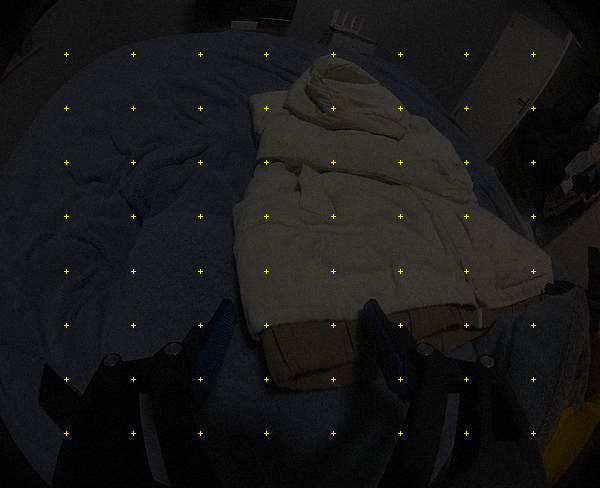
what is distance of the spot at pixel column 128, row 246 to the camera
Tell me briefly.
9.3 inches, roughly.

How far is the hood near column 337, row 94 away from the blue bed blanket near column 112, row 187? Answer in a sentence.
I'd say 17.8 inches.

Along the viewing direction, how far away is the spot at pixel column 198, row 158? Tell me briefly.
Looks like 12.3 inches.

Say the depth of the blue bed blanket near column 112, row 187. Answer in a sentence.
It's about 10.6 inches away.

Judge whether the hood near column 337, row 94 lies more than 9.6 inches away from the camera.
Yes.

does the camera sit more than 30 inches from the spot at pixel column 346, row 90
No.

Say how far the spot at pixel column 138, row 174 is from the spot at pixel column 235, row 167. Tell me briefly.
Straight line: 6.0 inches.

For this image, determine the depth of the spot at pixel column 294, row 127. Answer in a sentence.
Its depth is about 14.1 inches.

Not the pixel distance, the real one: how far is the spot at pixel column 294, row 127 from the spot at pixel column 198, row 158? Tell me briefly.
Best guess: 6.6 inches.

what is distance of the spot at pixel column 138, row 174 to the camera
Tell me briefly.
Close to 10.2 inches.

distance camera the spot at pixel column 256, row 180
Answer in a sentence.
That's 11.4 inches.

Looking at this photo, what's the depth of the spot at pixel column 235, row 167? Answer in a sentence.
That's 13.0 inches.

